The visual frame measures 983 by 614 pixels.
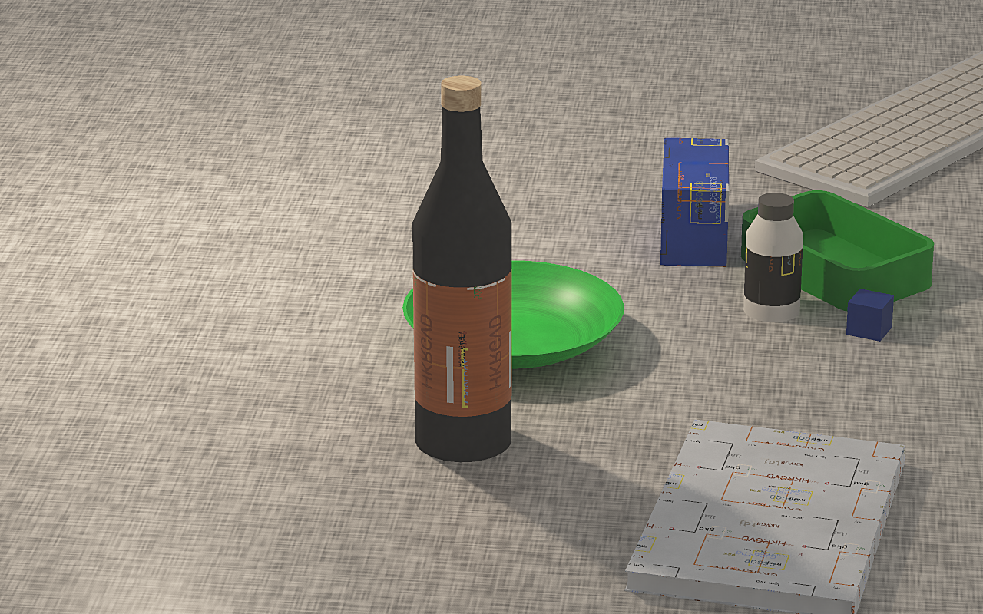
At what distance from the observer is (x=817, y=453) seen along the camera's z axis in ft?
7.854

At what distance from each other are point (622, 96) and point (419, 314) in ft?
2.568

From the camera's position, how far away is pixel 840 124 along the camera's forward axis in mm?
2998

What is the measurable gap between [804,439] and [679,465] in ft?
0.354

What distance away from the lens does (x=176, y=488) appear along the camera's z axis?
2380 mm

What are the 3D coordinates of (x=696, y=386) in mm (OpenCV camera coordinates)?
(167, 65, 2534)

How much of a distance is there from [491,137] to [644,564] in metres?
0.856

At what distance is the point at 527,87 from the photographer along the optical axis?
3133 millimetres

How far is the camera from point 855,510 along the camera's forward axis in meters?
2.313

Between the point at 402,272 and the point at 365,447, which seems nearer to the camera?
the point at 365,447

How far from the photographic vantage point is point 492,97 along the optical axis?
122.46 inches

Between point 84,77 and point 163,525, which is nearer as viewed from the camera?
point 163,525

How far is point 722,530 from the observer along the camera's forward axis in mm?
2285

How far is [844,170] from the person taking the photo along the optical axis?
2.898 meters

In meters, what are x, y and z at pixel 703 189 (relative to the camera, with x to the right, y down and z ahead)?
(0.184, -0.102, 2.713)

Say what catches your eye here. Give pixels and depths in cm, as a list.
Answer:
- cube (869, 315): 260.2 cm
- tray (854, 250): 276.7 cm

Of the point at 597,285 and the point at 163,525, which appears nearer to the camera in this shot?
the point at 163,525

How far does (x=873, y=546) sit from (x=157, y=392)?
2.021ft
